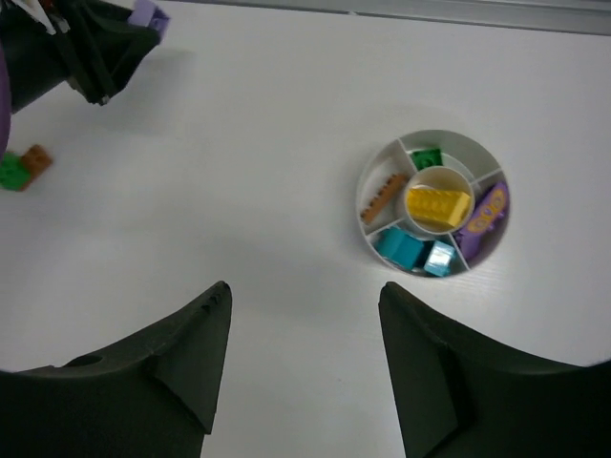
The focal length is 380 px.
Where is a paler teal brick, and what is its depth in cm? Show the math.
Position in the image: (439, 258)
Edges: (434, 275), (445, 244)
Size in the image = sqrt((445 - 434)**2 + (275 - 244)**2) = 33 px
Actual size ~ 3.2 cm
Distance from the camera = focal length * actual size / size in the image = 380 * 3.2 / 33 = 36.8 cm
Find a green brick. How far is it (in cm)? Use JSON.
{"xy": [11, 173], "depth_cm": 48.2}
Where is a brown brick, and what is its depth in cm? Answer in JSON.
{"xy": [37, 158], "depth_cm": 49.8}
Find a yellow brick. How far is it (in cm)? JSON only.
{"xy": [437, 204], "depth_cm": 35.5}
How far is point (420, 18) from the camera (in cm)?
47.1
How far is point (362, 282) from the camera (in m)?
0.457
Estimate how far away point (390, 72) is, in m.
0.465
